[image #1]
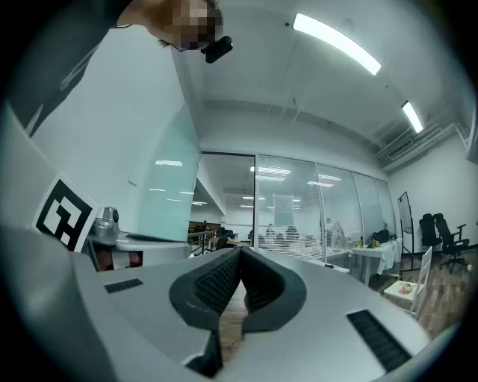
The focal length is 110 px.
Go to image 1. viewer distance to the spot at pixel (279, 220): 1.5 m
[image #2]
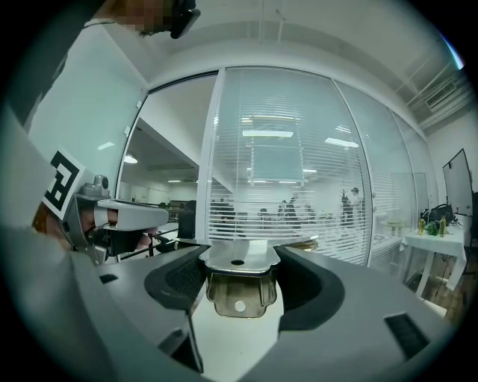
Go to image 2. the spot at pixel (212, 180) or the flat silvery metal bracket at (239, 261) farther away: the spot at pixel (212, 180)
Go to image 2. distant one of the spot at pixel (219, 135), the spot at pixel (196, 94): the spot at pixel (196, 94)
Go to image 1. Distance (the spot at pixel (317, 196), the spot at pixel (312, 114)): 1.7 m
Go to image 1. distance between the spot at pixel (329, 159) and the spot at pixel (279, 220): 1.7 m
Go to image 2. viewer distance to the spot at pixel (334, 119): 0.6 m
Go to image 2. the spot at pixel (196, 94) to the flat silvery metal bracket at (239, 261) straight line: 3.1 m
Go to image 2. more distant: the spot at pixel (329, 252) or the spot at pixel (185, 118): the spot at pixel (185, 118)
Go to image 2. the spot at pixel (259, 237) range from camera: 0.6 m
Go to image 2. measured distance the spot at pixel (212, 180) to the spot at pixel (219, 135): 0.3 m
